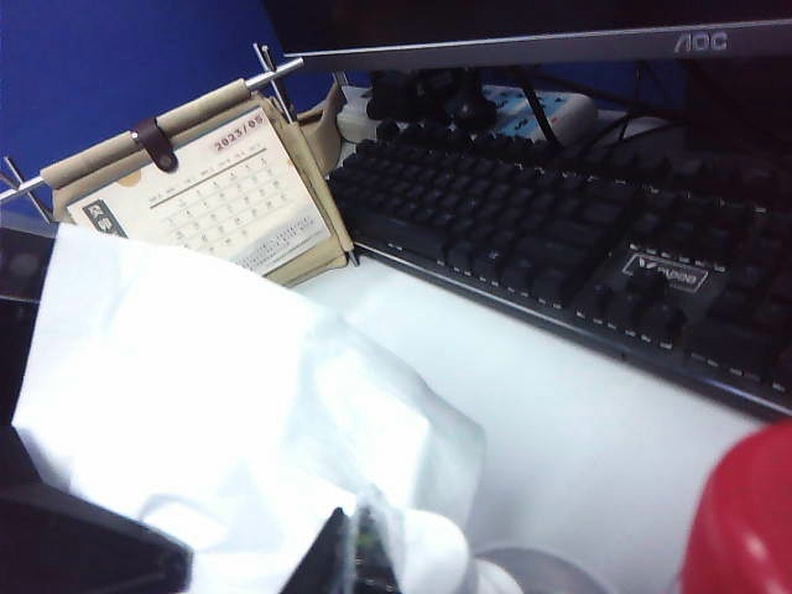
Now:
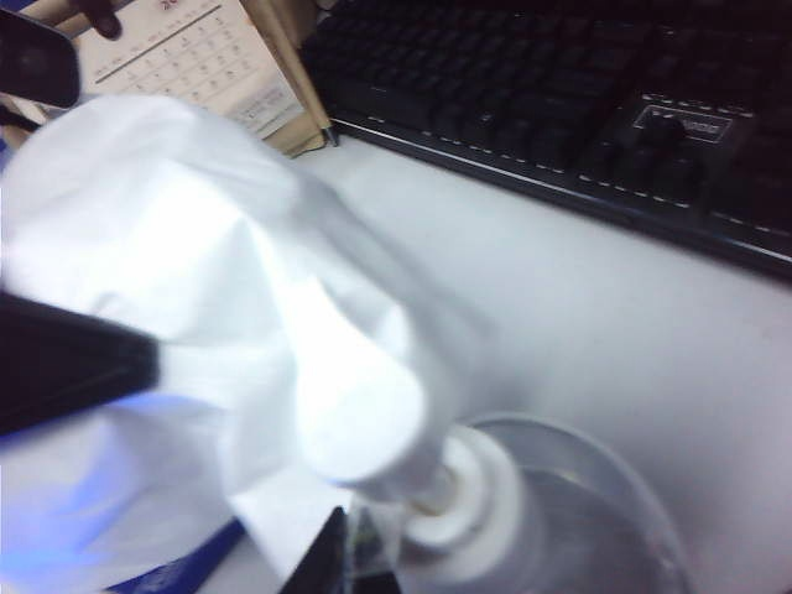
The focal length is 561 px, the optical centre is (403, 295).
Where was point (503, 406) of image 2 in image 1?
[509, 524]
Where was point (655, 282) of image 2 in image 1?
[645, 412]
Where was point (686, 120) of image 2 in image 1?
[668, 270]
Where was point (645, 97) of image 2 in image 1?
[632, 246]
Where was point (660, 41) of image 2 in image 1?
[643, 200]
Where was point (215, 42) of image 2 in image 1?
[259, 178]
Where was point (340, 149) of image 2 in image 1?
[361, 268]
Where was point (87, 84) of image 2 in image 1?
[142, 209]
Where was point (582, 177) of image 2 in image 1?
[578, 314]
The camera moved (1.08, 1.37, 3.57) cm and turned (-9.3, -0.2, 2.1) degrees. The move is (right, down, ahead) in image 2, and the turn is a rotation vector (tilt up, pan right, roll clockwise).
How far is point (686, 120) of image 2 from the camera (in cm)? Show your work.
Same point in image 1: (668, 270)
Lens distortion: small
With the camera's turn undone = (668, 270) rotated by (9.3, 0.2, -2.1) degrees = (674, 167)
Shift in y = 167 − 120 = 47 px
Pixels from centre = 167 − 295 = -128 px
Depth = (focal length × move down − pixels from centre × move ahead) / shift = (561 × 1.37 − (-128) × 3.57) / 47 = (768.57 − (-456.96)) / 47 = 1225.53 / 47 = 26.1 cm
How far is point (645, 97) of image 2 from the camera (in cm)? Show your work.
Same point in image 1: (632, 246)
Lens distortion: small
With the camera's turn undone = (632, 246) rotated by (9.3, 0.2, -2.1) degrees = (637, 143)
Shift in y = 143 − 97 = 46 px
Pixels from centre = 143 − 295 = -152 px
Depth = (focal length × move down − pixels from centre × move ahead) / shift = (561 × 1.37 − (-152) × 3.57) / 46 = (768.57 − (-542.64)) / 46 = 1311.21 / 46 = 28.5 cm
